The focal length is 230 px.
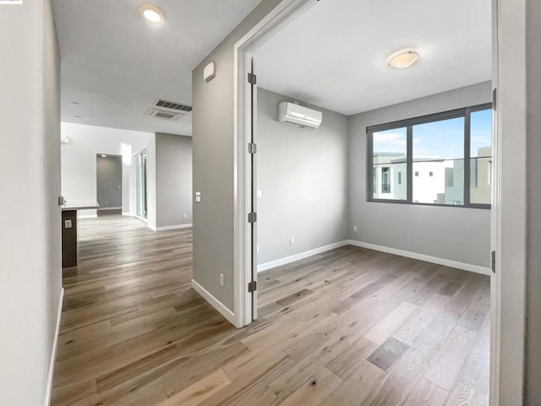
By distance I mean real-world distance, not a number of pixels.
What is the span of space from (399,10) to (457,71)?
1.65 m

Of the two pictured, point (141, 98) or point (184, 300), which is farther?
point (141, 98)

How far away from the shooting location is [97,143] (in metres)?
8.63

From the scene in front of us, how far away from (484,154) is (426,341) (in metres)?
2.93

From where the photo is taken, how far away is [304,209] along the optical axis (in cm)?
406

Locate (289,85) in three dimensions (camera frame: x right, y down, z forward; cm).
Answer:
(27, -170, 332)

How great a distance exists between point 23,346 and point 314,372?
1533 mm

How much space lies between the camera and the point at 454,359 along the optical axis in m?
1.69

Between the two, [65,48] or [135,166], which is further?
[135,166]

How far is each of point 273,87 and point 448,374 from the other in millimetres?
3581

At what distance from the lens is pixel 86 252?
14.0 ft

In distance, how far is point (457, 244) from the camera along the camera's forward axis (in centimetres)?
350

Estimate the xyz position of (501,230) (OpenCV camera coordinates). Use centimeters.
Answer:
(75, 9, 75)

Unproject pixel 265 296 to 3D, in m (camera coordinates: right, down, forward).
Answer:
(-0.06, 1.07, 2.63)

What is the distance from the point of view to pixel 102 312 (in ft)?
7.48

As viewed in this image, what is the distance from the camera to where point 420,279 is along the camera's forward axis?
310 cm

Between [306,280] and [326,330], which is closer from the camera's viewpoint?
[326,330]

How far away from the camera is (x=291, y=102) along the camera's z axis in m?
3.77

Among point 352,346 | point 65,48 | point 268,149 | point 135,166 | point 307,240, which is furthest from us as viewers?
point 135,166

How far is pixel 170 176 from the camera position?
21.3 feet

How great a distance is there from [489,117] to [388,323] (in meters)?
3.33

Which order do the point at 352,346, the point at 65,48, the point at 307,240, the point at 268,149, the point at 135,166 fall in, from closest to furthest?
the point at 352,346 → the point at 65,48 → the point at 268,149 → the point at 307,240 → the point at 135,166

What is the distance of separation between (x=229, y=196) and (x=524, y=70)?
1864mm
